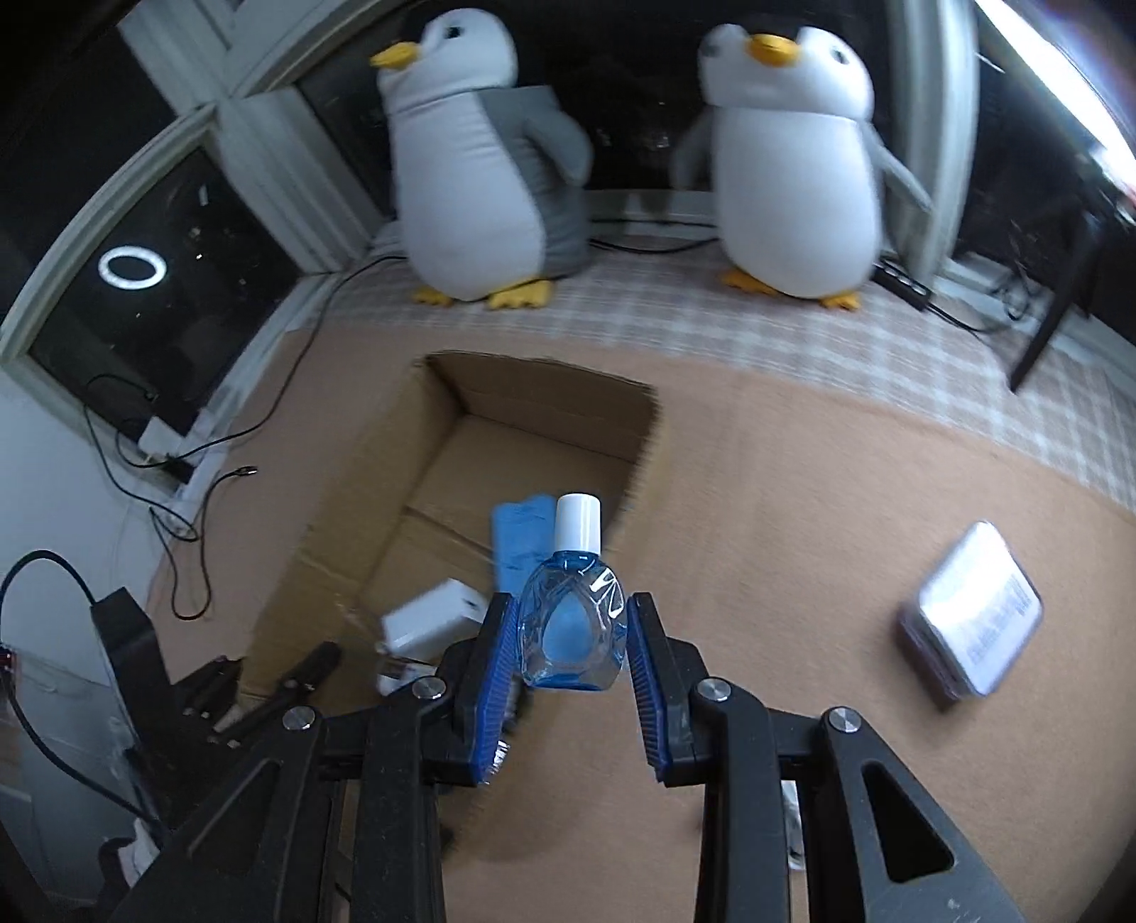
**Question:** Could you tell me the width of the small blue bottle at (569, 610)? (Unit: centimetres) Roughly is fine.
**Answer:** about 3 cm

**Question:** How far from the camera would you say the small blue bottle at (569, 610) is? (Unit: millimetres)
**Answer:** about 114 mm

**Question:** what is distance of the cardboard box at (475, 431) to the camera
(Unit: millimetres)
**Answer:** about 293 mm

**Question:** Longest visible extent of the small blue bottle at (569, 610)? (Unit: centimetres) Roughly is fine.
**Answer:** about 6 cm

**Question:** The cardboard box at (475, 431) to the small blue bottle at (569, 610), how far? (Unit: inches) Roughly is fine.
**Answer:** about 8 in

